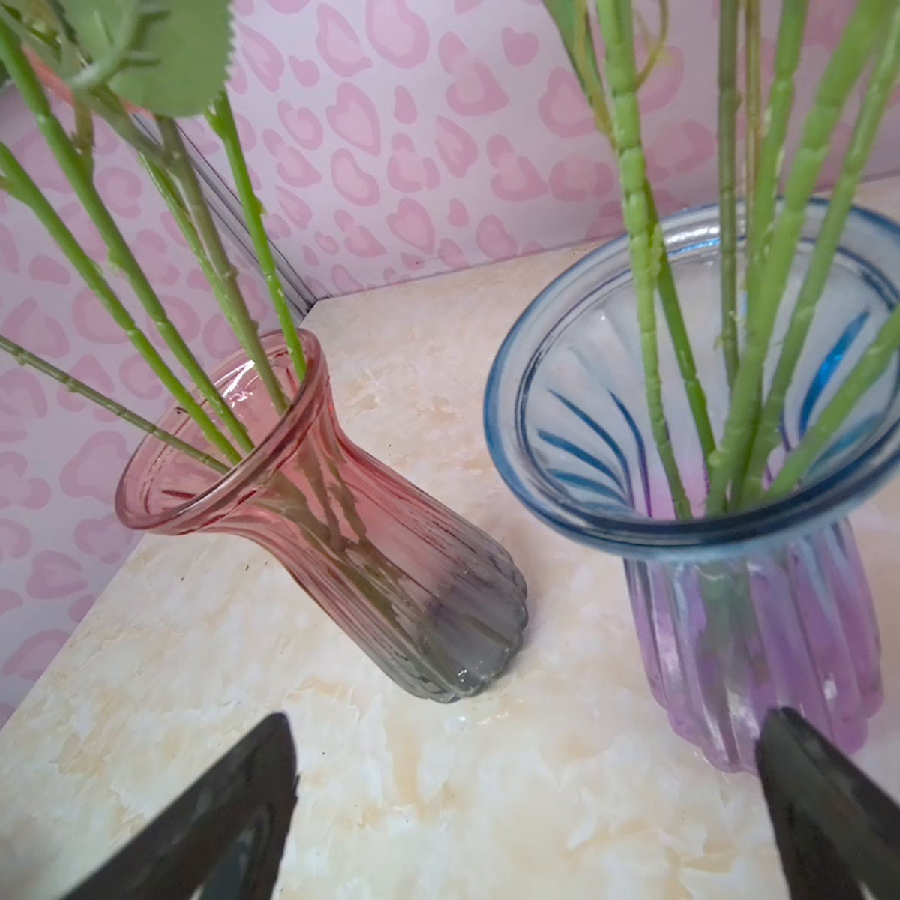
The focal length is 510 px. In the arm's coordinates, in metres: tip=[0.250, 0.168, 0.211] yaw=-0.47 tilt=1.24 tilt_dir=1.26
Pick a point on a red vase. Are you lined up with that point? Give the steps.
Red vase: at (412, 579)
Spot straight below the gripper: (707, 854)
Gap right in the image ≈ -0.105 m
Gap up in the image ≈ 0.104 m
Image right, in the arm's axes = (cos(yaw), sin(yaw)) = (cos(-0.47), sin(-0.47)) = (0.892, -0.453)
Image up, in the arm's axes = (-sin(yaw), cos(yaw)) = (0.453, 0.892)
Move = gap right × image right + gap up × image up = -0.105 × (0.892, -0.453) + 0.104 × (0.453, 0.892) = (-0.047, 0.140) m
Target = tip + move = (0.250, 0.168) + (-0.047, 0.140) = (0.203, 0.308) m
Length of the move = √((-0.047)² + 0.140²) = 0.148 m
Lined up (within 0.02 m)? 0.148 ≥ 0.02, so no
